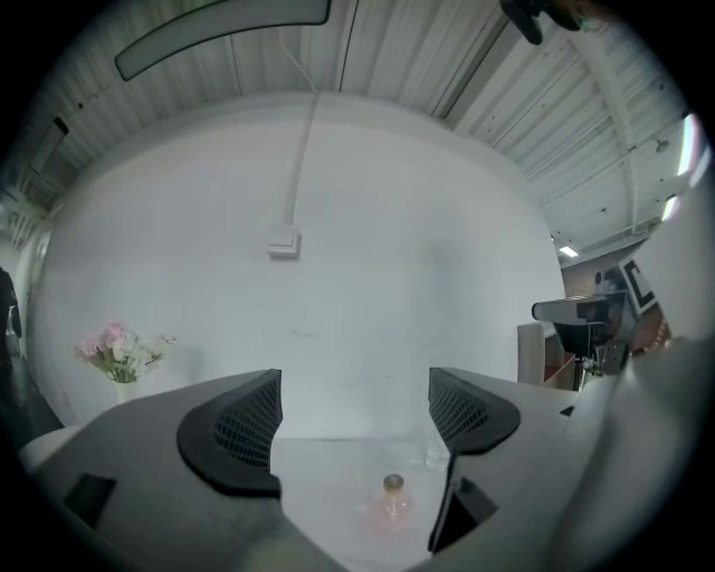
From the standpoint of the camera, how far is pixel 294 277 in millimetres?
497

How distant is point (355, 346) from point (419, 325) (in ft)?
0.74

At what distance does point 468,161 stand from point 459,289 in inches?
37.48

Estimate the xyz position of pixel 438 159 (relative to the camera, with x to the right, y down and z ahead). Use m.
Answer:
(0.459, -0.722, 0.775)

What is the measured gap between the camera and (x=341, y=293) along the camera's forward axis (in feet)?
1.69

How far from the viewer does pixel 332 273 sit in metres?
0.52

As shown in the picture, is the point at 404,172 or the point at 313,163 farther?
the point at 404,172

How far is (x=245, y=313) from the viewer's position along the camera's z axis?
0.45 metres

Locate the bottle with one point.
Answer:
[390,504]

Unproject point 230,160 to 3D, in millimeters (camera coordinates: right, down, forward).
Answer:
(-563, -556, 537)

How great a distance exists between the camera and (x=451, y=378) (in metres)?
0.07

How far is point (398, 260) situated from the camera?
0.57m

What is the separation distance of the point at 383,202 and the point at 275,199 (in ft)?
1.34

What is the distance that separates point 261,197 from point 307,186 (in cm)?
17.5

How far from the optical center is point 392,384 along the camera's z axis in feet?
1.57

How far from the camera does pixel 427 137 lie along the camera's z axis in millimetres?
816

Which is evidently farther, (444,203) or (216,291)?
(444,203)

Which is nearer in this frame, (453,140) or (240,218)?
(240,218)
